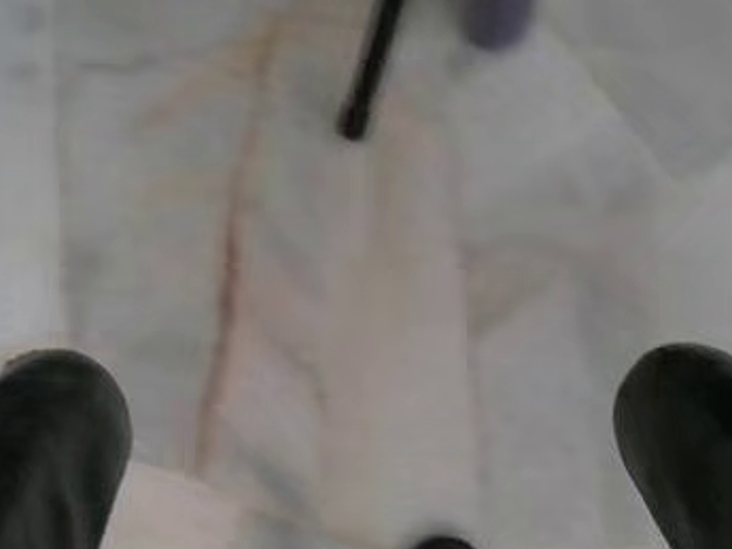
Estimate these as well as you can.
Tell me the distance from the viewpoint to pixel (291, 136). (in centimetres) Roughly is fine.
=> Somewhere near 69 cm.
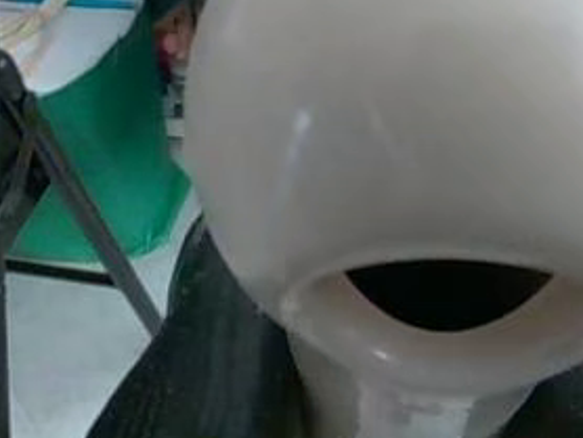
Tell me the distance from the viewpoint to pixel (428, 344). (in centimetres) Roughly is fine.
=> Somewhere near 6 cm.
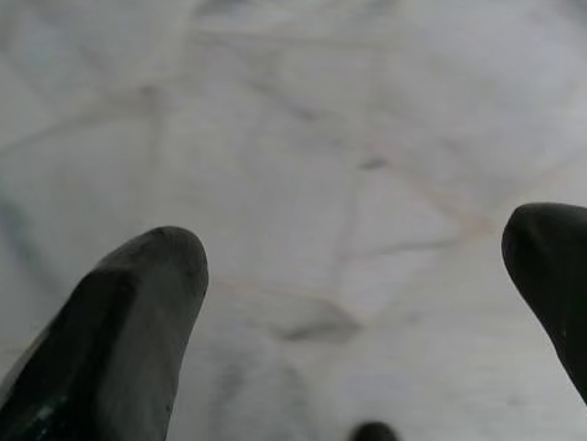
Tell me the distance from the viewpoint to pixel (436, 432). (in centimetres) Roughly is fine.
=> Somewhere near 60 cm.
